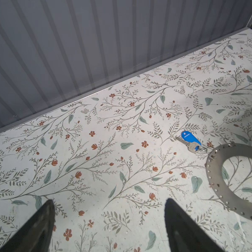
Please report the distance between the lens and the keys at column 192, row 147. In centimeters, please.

34 cm.

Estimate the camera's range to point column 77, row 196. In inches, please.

11 in.

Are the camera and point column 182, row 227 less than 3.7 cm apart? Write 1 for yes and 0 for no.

0

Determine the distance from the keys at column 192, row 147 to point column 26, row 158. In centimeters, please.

41 cm.

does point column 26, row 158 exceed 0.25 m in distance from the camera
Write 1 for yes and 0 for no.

1

